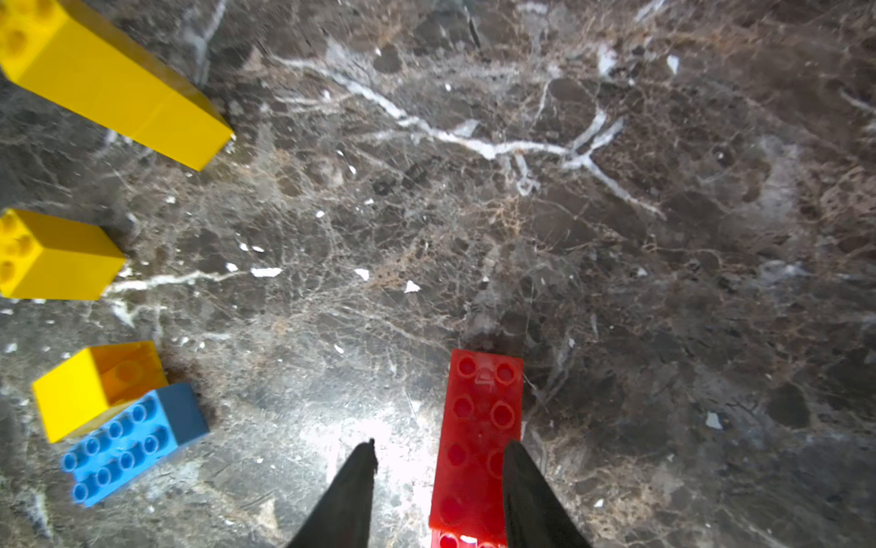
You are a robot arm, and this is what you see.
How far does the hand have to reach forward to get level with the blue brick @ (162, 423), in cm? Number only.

4.8

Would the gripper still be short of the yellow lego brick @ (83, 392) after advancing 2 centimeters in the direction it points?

Yes

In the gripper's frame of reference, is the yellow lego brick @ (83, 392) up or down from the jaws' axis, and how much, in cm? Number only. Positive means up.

-2.6

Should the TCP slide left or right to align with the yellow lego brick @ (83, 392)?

left

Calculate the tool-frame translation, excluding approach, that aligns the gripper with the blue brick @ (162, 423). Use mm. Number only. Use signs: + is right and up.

-142, -44

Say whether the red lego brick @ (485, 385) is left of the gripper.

No

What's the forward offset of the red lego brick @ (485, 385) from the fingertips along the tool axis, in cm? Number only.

3.0

